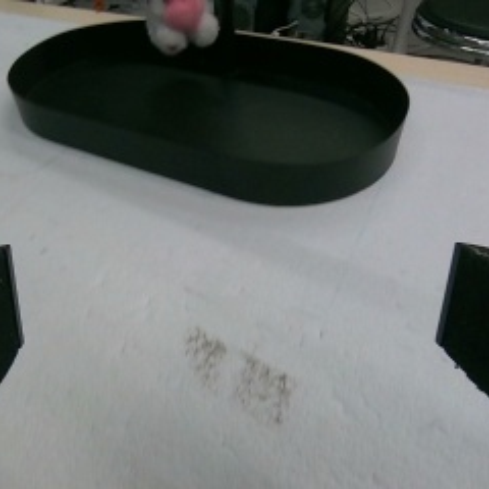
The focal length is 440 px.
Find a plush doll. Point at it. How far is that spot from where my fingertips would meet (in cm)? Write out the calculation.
Where the fingertips would meet: pixel (215, 269), depth ≈ 11.2 cm
Plush doll: pixel (188, 25), depth ≈ 30.6 cm
Ahead = object depth - fingertip depth = 30.6 - 11.2 = 19.4 cm
Right of the fingertips ≈ -0.4 cm
Down from the fingertips ≈ -15.8 cm
Distance = sqrt(ahead^2 + right^2 + down^2) = sqrt(19.4^2 + (-0.4)^2 + (-15.8)^2) = 25.0 cm
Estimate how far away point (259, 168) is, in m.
0.239
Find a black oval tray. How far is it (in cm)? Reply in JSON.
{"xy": [261, 117], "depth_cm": 32.1}
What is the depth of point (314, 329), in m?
0.195
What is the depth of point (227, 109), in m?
0.334
